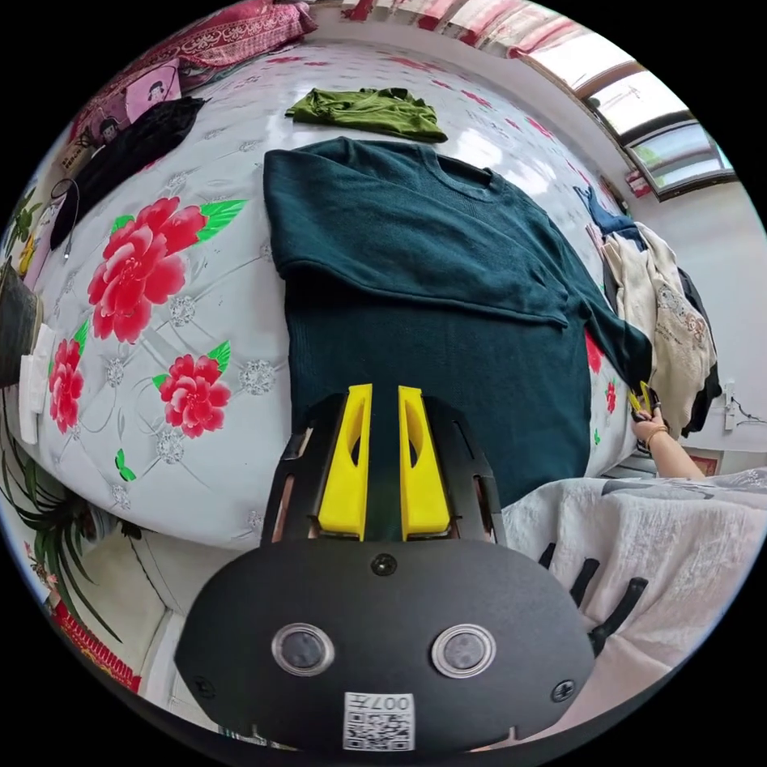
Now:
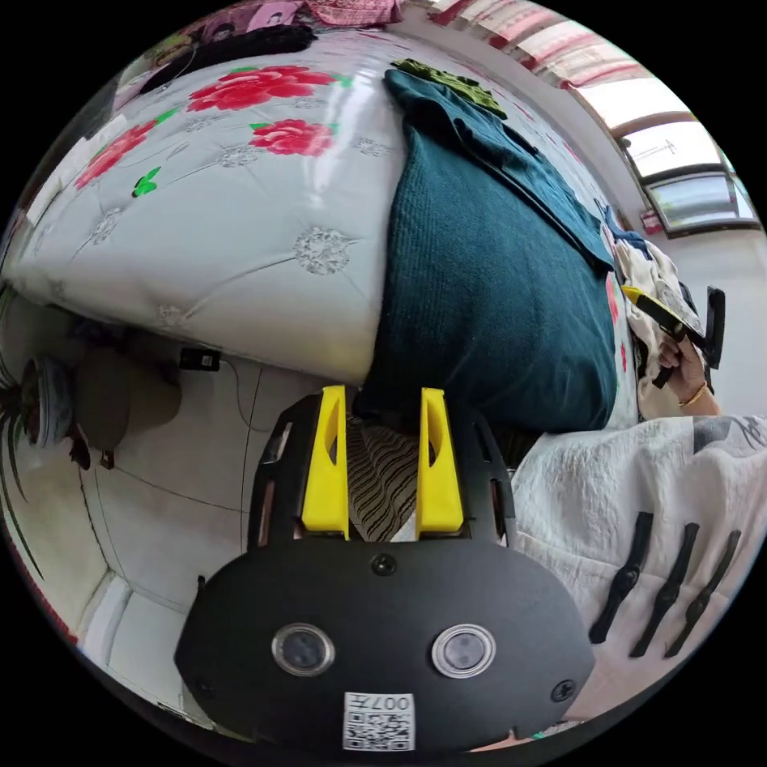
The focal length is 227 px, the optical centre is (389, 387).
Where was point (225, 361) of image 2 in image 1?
hidden
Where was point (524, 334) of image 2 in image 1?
hidden
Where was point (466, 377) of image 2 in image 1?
hidden
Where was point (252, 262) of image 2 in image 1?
[232, 534]
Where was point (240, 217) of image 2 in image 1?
[208, 508]
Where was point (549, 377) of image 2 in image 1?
hidden
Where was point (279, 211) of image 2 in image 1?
[227, 501]
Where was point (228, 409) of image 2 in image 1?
hidden
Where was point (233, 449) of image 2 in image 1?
hidden
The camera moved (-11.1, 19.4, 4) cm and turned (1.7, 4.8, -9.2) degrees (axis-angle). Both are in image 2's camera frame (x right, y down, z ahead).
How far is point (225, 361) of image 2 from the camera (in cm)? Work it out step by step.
Same point in image 1: hidden, so can't triangulate
Estimated depth ≈ 76.9 cm
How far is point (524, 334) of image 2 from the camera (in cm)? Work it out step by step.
Same point in image 1: hidden, so can't triangulate
Estimated depth ≈ 17.9 cm
